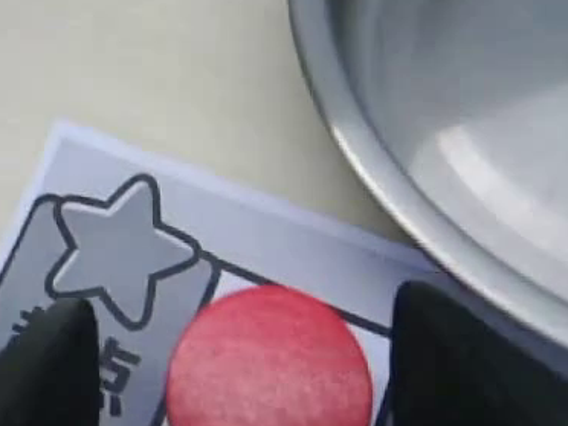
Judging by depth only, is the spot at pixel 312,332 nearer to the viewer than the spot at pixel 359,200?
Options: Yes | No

Yes

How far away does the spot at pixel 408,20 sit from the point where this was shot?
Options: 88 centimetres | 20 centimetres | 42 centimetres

20 centimetres

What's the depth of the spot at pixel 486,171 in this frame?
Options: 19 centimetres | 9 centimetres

19 centimetres

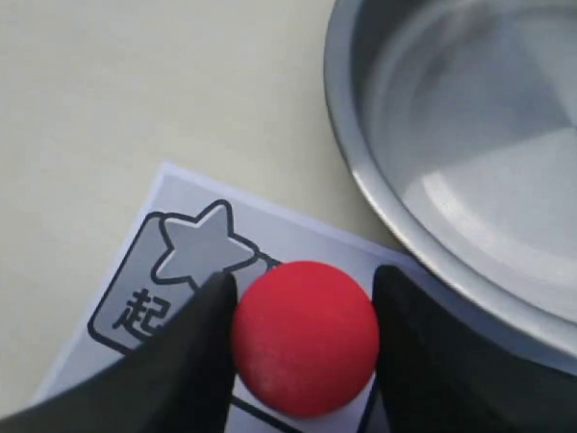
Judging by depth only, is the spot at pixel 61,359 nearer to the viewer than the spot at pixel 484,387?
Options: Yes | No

No

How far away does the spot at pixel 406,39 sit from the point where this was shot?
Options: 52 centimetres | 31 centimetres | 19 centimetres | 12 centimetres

19 centimetres

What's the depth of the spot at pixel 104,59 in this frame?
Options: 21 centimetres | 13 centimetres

21 centimetres

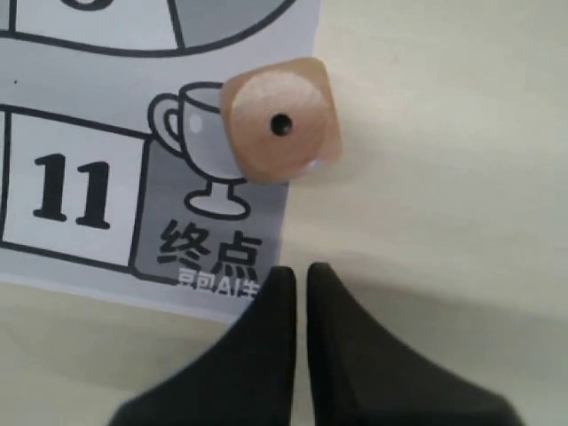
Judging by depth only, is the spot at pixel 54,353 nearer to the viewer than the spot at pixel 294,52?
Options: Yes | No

No

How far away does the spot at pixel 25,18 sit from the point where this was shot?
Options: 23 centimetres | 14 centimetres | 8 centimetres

14 centimetres

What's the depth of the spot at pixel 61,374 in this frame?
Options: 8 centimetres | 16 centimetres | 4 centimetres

16 centimetres

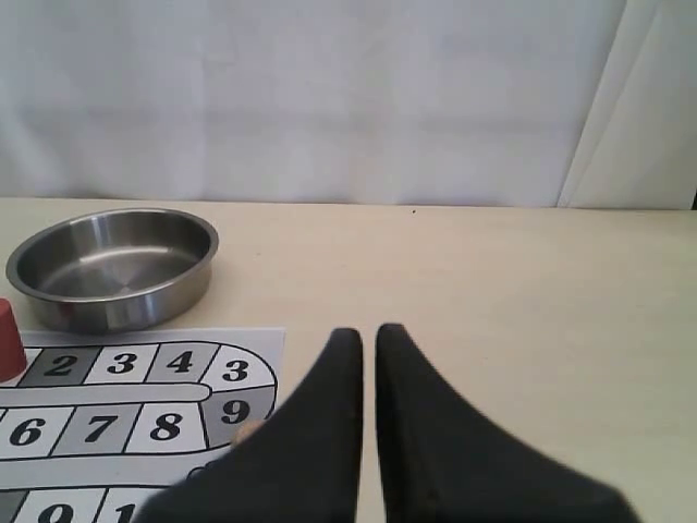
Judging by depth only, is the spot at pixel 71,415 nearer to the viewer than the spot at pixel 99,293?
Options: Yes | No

Yes

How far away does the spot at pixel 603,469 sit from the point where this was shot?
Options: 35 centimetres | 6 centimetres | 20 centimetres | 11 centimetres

35 centimetres

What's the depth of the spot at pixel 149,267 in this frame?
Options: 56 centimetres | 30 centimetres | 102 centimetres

56 centimetres

